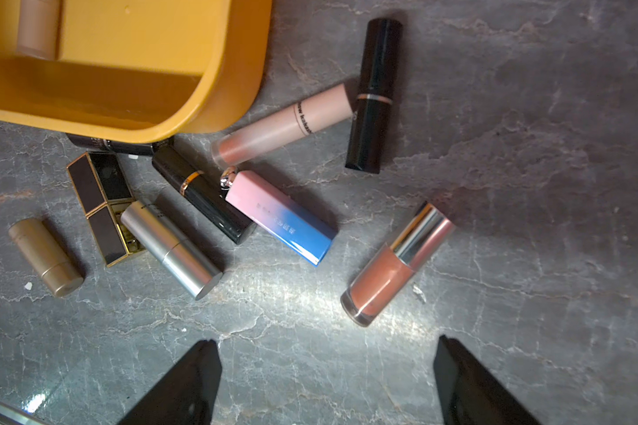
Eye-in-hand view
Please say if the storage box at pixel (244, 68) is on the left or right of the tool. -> Left
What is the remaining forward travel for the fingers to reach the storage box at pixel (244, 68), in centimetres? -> 10.7 cm
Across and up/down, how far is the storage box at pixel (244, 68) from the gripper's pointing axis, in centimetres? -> Left by 4.4 cm and up by 7.1 cm
